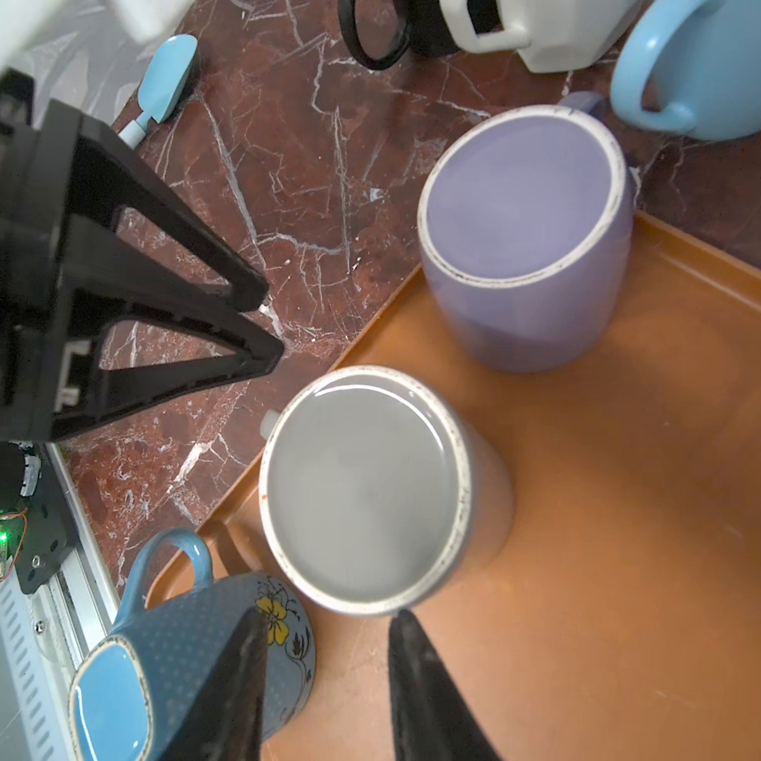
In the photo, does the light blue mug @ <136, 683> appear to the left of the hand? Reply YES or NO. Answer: YES
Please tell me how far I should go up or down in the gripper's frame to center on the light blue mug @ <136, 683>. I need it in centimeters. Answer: down 9.3 cm
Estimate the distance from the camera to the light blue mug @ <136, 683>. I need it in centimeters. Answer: 17.4 cm
